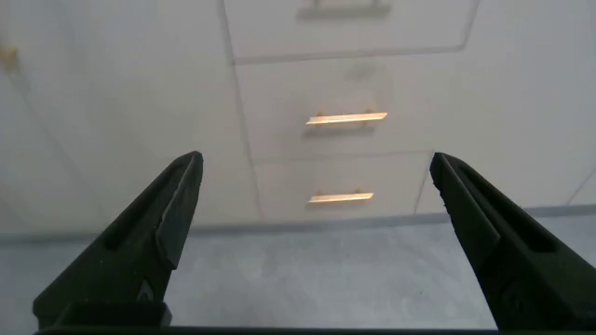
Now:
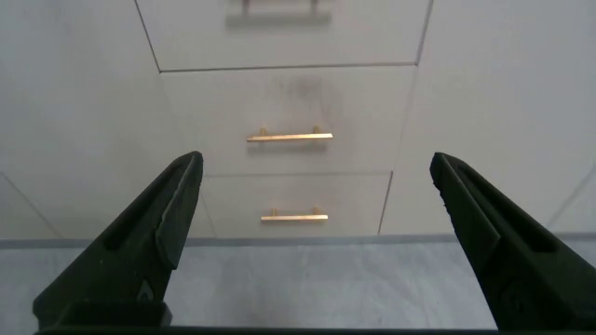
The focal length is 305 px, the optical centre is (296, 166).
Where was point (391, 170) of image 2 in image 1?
[432, 150]
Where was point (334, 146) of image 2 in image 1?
[383, 128]
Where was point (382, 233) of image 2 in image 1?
[417, 211]
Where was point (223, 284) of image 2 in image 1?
[271, 265]
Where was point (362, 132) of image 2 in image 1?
[408, 114]
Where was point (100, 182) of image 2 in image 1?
[161, 170]
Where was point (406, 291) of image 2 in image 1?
[444, 264]
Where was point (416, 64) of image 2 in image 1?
[461, 49]
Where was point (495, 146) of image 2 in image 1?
[525, 123]
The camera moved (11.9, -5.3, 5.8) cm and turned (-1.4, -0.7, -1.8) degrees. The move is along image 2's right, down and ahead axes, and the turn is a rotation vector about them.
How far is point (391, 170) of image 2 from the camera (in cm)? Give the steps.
Match in image 1: (432, 150)
Lens distortion: small
Without the rotation = (432, 150) rotated by (1.4, 0.7, 1.8) degrees = (437, 147)
Disparity in x = 437 - 391 = 46 px
Pixels from centre = 437 - 296 = 141 px
Depth = (focal length × move right - pixels from centre × move ahead) / disparity = (305 × 11.9 - 141 × 5.8) / 46 = (3629.5 - 817.8) / 46 = 2811.7 / 46 = 61.1 cm
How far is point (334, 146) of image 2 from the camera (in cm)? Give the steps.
Match in image 1: (383, 128)
Lens distortion: small
Without the rotation = (383, 128) rotated by (1.4, 0.7, 1.8) degrees = (389, 123)
Disparity in x = 389 - 334 = 55 px
Pixels from centre = 389 - 296 = 93 px
Depth = (focal length × move right - pixels from centre × move ahead) / disparity = (305 × 11.9 - 93 × 5.8) / 55 = (3629.5 - 539.4) / 55 = 3090.1 / 55 = 56.2 cm
